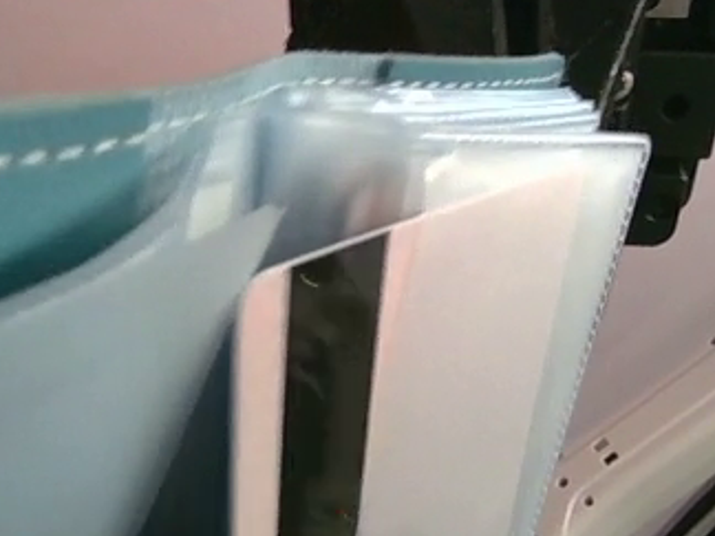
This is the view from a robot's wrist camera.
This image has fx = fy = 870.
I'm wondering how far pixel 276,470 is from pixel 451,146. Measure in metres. Around 0.036 m.
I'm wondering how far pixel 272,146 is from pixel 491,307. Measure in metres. Around 0.029 m.
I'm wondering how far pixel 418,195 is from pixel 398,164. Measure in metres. Around 0.003 m.
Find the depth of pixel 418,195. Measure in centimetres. About 7.9 cm from the camera.
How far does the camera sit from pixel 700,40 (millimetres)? About 198 mm from the camera.
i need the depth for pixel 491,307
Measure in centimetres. Looks like 9.1 cm.
